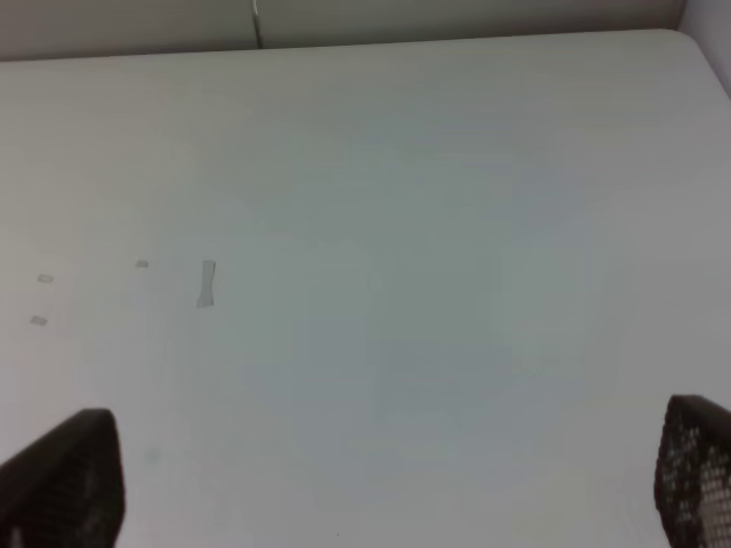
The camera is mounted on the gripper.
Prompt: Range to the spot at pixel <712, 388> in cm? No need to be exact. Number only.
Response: 42

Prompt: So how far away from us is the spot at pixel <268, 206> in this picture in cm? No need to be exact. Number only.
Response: 53

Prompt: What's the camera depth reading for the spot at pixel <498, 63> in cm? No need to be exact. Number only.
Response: 64

